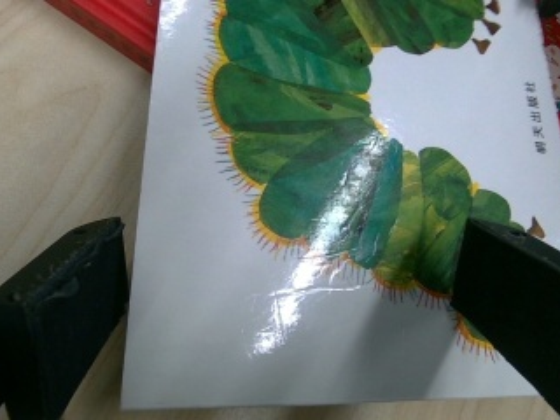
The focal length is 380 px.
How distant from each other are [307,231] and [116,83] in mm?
75

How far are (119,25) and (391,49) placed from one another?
0.080 metres

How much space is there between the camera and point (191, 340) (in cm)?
7.9

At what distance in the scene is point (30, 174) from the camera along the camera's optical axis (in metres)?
0.102

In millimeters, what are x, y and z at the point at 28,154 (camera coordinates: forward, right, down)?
(103, -71, -16)

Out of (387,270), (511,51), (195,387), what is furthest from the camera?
(511,51)

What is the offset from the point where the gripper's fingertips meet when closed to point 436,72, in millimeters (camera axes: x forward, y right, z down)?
(4, 45, -49)

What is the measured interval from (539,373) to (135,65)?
0.419ft

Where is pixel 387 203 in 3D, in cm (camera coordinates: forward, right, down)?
(10.2, 2.8, -0.2)

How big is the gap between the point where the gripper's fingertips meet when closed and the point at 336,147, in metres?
0.029

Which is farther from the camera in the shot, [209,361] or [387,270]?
[387,270]

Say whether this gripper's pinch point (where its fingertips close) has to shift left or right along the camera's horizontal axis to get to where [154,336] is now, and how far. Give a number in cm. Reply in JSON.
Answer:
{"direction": "left", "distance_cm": 2.8}

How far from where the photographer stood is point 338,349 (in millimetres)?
90

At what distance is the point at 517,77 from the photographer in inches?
5.01

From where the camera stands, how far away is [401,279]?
9.9 cm

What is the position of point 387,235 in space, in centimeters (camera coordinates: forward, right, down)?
(10.0, 2.8, 0.7)

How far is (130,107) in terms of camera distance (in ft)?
0.373

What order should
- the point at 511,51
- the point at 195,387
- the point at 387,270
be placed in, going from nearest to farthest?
the point at 195,387
the point at 387,270
the point at 511,51

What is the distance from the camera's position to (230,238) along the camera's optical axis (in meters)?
0.089

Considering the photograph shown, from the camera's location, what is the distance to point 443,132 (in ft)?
0.372

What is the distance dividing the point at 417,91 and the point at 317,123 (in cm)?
3.5

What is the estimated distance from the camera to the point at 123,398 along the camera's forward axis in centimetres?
6.9

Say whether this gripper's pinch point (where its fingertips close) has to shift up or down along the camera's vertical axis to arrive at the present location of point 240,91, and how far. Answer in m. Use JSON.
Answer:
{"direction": "up", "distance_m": 0.038}

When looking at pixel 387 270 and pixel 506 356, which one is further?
pixel 387 270

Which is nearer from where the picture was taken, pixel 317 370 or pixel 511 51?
pixel 317 370

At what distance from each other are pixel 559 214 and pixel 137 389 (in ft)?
0.410

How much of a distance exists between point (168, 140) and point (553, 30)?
162 mm
